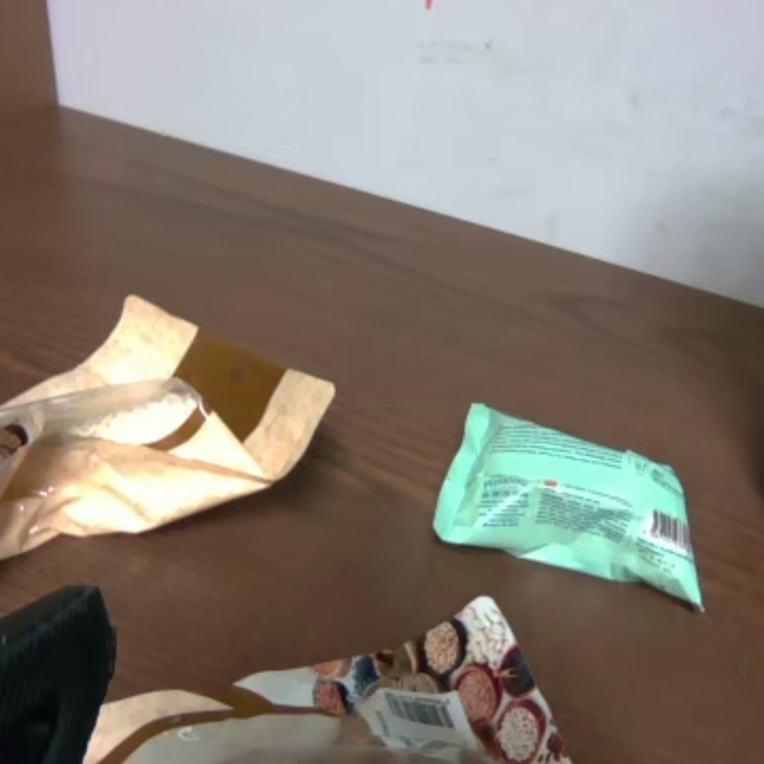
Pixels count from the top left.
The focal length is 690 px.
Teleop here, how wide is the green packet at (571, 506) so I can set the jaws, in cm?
5.7 centimetres

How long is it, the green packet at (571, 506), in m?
0.110 metres

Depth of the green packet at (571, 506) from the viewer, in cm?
30.4 centimetres

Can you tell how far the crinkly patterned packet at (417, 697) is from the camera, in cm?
24.5 centimetres

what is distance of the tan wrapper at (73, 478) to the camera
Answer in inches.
10.7 inches

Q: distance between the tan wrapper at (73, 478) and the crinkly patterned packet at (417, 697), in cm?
15.7 centimetres

